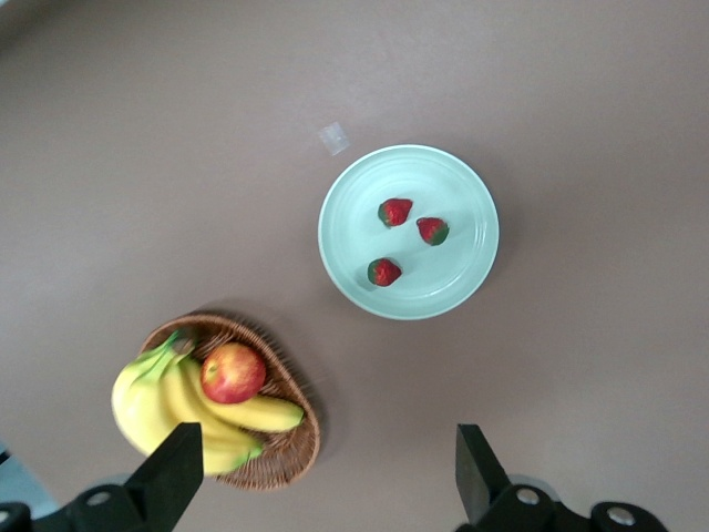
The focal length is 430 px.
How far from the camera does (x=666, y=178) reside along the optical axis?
1.471 ft

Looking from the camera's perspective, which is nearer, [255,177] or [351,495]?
[255,177]

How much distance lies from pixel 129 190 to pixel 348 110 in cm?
28.0

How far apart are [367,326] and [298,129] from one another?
24.7 centimetres

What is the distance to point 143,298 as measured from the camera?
0.558 metres

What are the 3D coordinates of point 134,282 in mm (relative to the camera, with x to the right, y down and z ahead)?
(-288, 14, 552)

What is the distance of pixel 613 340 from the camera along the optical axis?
511 millimetres

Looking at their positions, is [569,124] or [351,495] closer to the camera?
[569,124]

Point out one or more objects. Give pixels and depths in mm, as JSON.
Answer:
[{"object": "basket", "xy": [277, 444], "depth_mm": 601}, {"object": "red apple", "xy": [232, 371], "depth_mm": 501}]

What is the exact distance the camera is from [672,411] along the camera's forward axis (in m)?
0.532

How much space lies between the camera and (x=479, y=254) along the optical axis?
47.9 centimetres

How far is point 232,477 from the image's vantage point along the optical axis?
23.85 inches

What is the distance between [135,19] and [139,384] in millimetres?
395

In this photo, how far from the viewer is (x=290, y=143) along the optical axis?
1.565 feet

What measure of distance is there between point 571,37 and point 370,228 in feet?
0.906

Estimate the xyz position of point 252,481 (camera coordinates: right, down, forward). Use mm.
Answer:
(-150, 299, 605)

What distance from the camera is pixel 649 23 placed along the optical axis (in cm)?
40.7

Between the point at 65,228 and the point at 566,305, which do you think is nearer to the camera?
the point at 566,305
